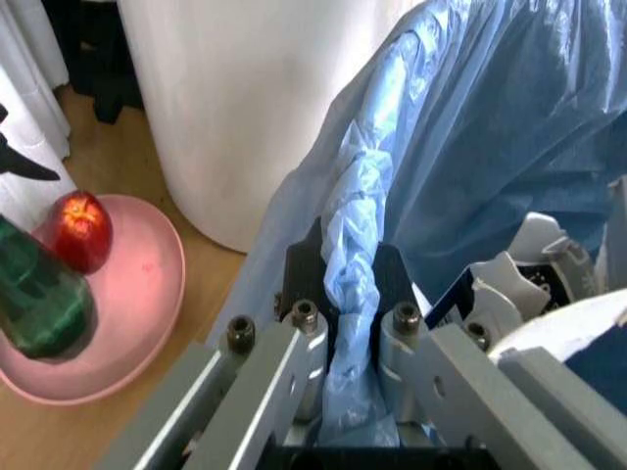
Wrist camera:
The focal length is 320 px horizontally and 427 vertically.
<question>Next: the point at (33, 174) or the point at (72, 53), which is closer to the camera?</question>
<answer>point at (33, 174)</answer>
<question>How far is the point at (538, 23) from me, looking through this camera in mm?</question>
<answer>166</answer>
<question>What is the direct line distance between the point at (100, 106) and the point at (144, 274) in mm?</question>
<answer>258</answer>
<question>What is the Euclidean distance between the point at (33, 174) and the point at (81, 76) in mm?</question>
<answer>353</answer>
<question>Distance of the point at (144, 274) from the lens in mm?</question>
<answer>433</answer>
